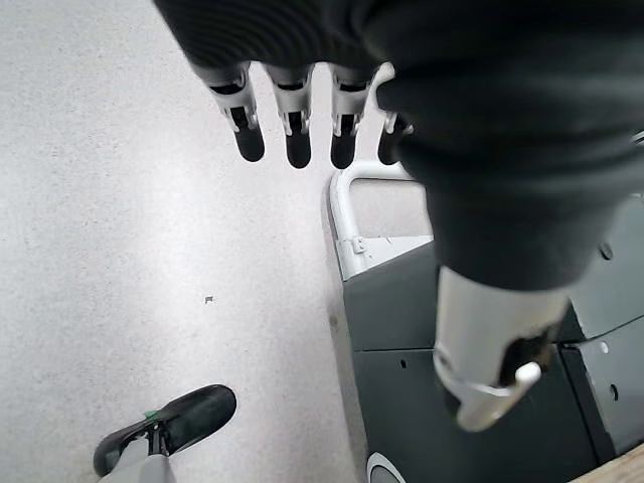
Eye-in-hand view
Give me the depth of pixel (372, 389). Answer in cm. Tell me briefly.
The camera is 59.7 centimeters from pixel (372, 389).

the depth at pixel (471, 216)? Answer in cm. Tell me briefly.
It's 6.1 centimeters away.

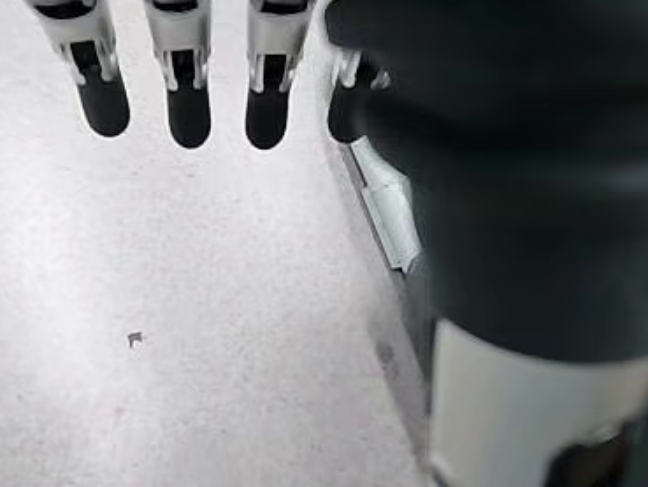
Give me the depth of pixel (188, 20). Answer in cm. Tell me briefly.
The camera is 15.6 centimeters from pixel (188, 20).

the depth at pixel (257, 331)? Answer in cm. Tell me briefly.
It's 54.0 centimeters away.

